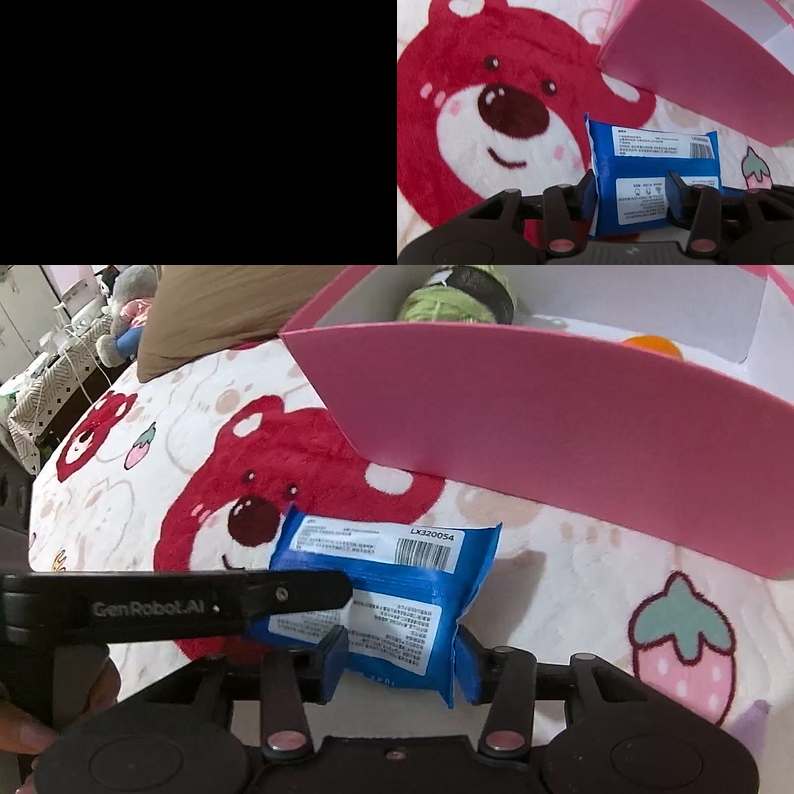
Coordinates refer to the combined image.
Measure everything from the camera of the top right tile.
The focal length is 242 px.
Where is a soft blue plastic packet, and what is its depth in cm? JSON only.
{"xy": [654, 175], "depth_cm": 15.3}
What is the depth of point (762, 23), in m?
0.352
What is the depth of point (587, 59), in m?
0.211
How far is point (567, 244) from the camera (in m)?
0.062
